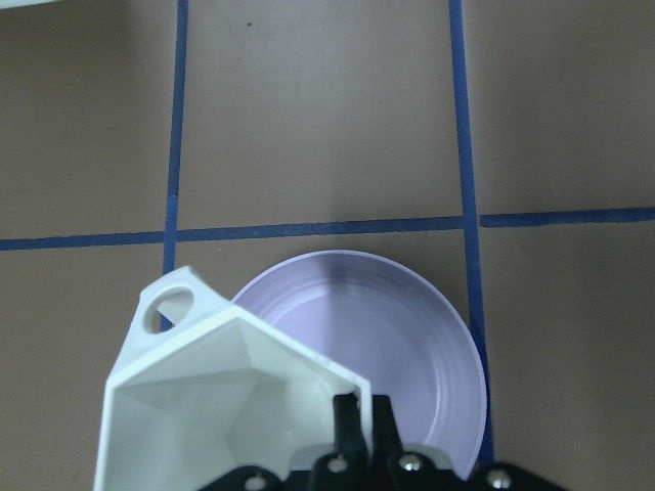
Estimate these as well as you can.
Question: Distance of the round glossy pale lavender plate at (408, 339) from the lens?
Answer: 339 mm, roughly.

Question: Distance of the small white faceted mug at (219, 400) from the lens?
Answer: 200 mm, roughly.

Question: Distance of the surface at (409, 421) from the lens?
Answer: 330 mm, roughly.

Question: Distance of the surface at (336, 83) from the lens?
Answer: 386 mm, roughly.

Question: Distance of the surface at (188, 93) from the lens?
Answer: 405 mm, roughly.

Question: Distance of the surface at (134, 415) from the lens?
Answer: 175 mm, roughly.

